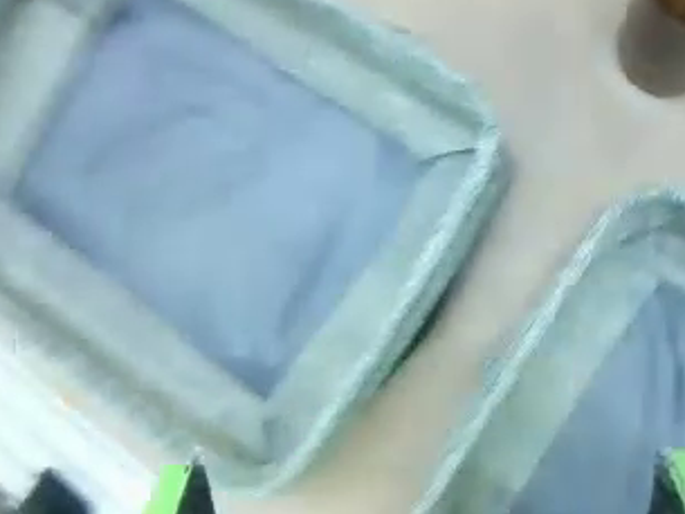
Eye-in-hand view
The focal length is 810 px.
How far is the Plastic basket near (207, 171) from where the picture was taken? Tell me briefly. 45.6 cm.
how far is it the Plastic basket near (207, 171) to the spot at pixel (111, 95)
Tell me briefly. Looks like 8.0 cm.
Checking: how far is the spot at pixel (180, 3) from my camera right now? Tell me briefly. It's about 46.3 cm away.
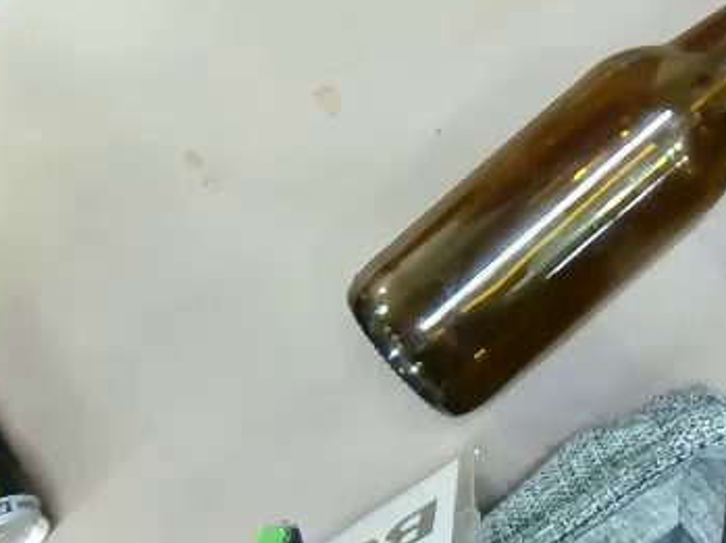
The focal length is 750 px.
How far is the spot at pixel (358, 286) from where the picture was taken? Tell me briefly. 21.2 cm.
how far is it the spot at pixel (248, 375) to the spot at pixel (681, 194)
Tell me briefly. Looks like 16.0 cm.
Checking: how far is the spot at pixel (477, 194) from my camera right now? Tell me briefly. It's about 20.6 cm away.
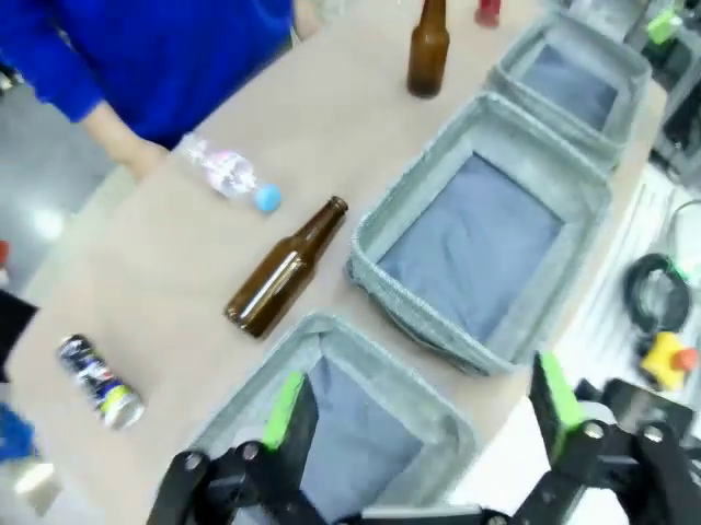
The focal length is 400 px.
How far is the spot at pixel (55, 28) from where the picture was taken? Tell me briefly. 37.6 cm.
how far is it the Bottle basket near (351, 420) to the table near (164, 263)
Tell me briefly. Looks like 31.1 cm.
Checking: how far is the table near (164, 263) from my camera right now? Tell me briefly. It's about 48.8 cm away.
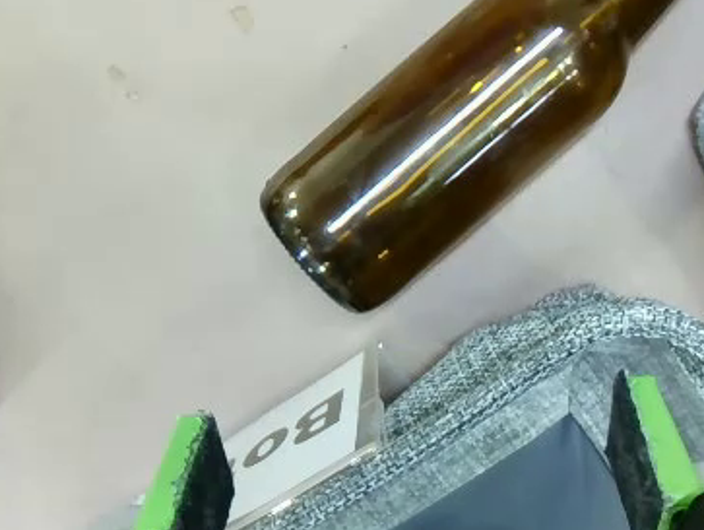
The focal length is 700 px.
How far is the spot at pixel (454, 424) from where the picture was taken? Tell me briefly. 16.8 cm.
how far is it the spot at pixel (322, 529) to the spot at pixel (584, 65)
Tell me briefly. Looks like 17.7 cm.
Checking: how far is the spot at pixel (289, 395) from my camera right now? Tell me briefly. It's about 25.5 cm away.
